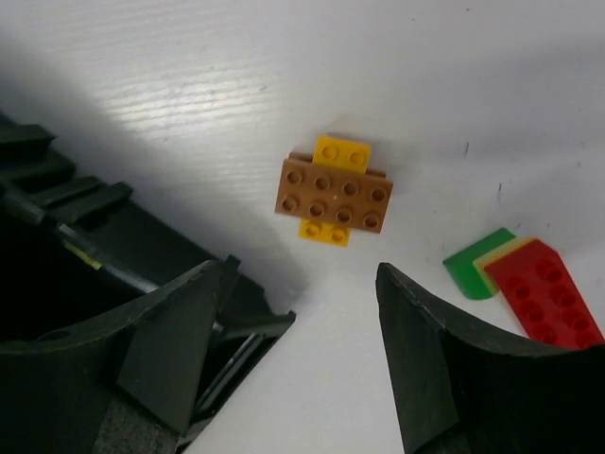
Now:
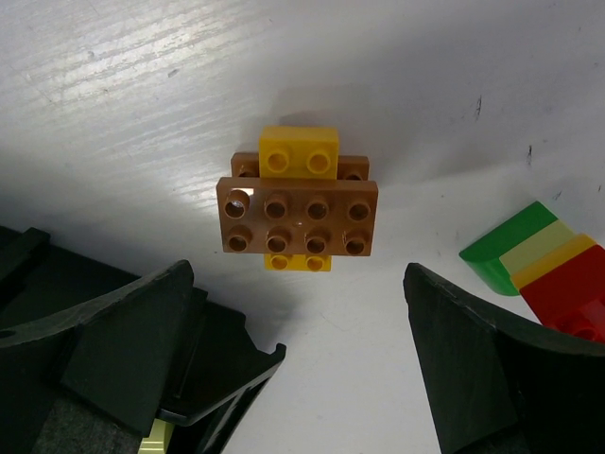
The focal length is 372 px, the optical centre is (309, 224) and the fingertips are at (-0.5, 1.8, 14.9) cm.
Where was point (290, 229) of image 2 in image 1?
[328, 200]
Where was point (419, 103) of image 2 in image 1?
[426, 140]
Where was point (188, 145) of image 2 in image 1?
[259, 139]
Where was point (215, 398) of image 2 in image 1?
[245, 323]
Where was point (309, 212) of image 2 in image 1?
[344, 189]
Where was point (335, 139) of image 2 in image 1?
[368, 147]
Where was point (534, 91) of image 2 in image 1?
[504, 145]
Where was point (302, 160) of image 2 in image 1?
[345, 154]
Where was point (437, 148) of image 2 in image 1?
[435, 174]
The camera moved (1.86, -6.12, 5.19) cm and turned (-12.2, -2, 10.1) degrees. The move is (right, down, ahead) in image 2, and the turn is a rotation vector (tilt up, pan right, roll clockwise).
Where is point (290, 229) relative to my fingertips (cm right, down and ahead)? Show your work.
In image 1: (328, 200)
Lens distortion: small
Corrected for the turn = (328, 200) rotated by (12.2, 2, -10.1) degrees = (330, 114)
Disparity in y = 114 - 229 = -115 px
Pixels from centre = 114 - 224 = -110 px
Depth = (focal length * move down - pixels from centre * move ahead) / disparity = (372 * (-6.12) - (-110) * 5.19) / (-115) = (-2276.64 - (-570.9)) / (-115) = -1705.74 / (-115) = 14.8 cm
Right of the camera = (x - centre x) * depth / focal length = (290 - 309) * 14.8 / 372 = -0.8 cm
Down from the camera = (y - centre y) * depth / focal length = (229 - 224) * 14.8 / 372 = 0.2 cm
Offset = (right, down, depth) - fingertips = (-0.8, 0.2, 14.8) - (-0.5, 1.8, 14.9) = (-0.3, -1.6, -0.1) cm
Would closing now pinch that exact spot? maybe
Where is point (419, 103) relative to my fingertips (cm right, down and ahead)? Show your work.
In image 1: (426, 140)
Lens distortion: small
Corrected for the turn = (426, 140) rotated by (12.2, 2, -10.1) degrees = (425, 27)
Disparity in y = 27 - 103 = -76 px
Pixels from centre = 27 - 224 = -197 px
Depth = (focal length * move down - pixels from centre * move ahead) / disparity = (372 * (-6.12) - (-197) * 5.19) / (-76) = (-2276.64 - (-1022.43)) / (-76) = -1254.21 / (-76) = 16.5 cm
Right of the camera = (x - centre x) * depth / focal length = (419 - 309) * 16.5 / 372 = 4.9 cm
Down from the camera = (y - centre y) * depth / focal length = (103 - 224) * 16.5 / 372 = -5.4 cm
Offset = (right, down, depth) - fingertips = (4.9, -5.4, 16.5) - (-0.5, 1.8, 14.9) = (5.4, -7.2, 1.6) cm
Would closing now pinch that exact spot? no
